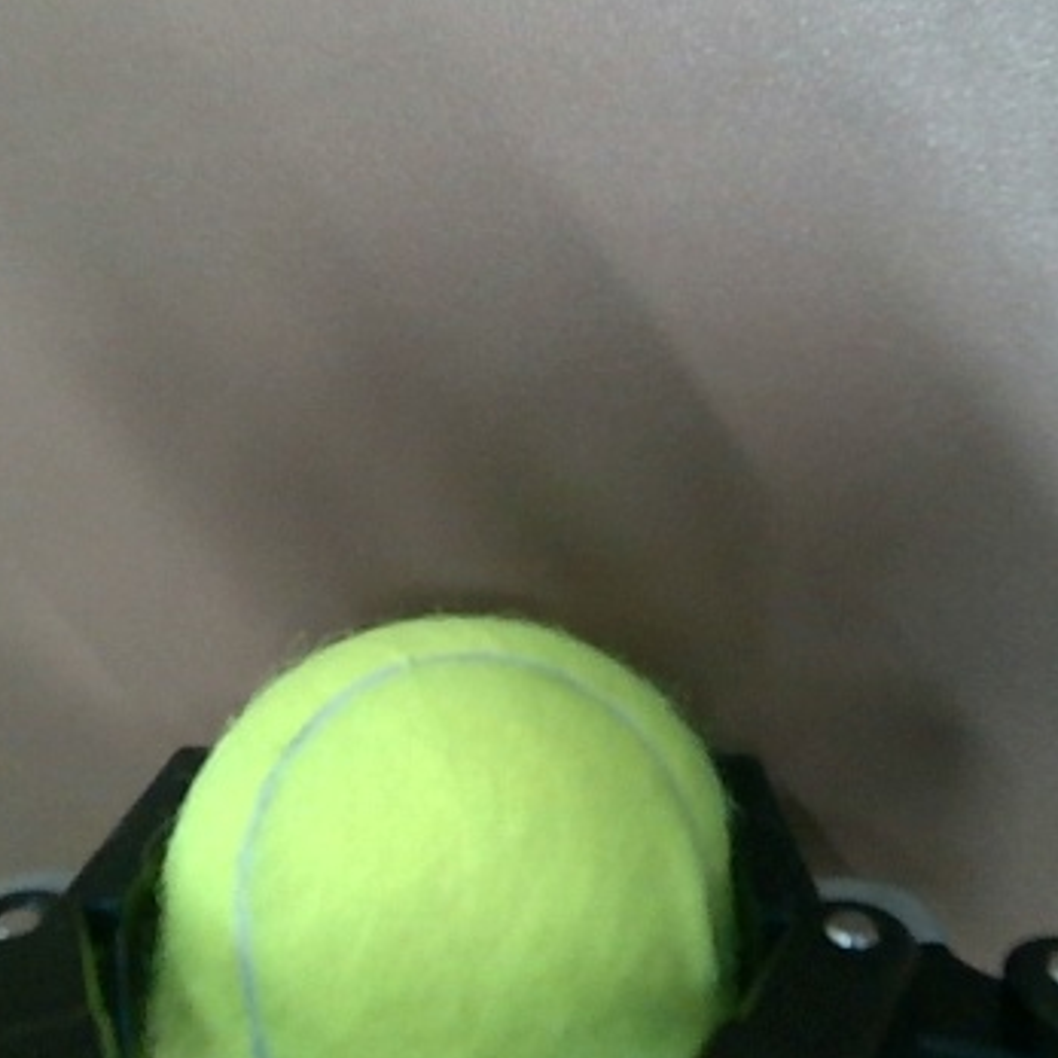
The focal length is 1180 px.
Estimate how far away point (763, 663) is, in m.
0.149
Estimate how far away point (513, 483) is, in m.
0.150
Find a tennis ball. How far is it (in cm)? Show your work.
Pixel: (446, 870)
Opposite edges: (166, 861), (727, 861)
Apparent size = 727 - 166 = 561 px
True size ≈ 6.0 cm
Distance = focal length × true size / apparent size = 1180 × 6.0 / 561 = 12.6 cm
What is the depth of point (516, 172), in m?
0.143
